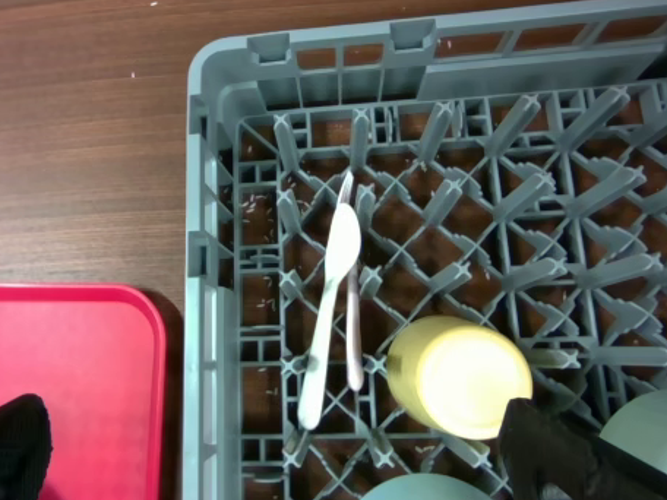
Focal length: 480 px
1. With the camera turning leftward, would whatever is at the centre of the current view leave the shot earlier or later than the cup @ (457, 364)?
Later.
2. Which way, left or right, would the cup @ (457, 364) travel in the picture if someone kicked it straight away from the spoon @ (343, 249)?
Right.
3. If you swept your eyes up from the bottom edge of the picture, which of the cup @ (457, 364) or the spoon @ (343, 249) would you come to first?
The cup.
4. Which is nearer to bumping into the bottom border of the picture: the spoon @ (343, 249) or the cup @ (457, 364)?
The cup.
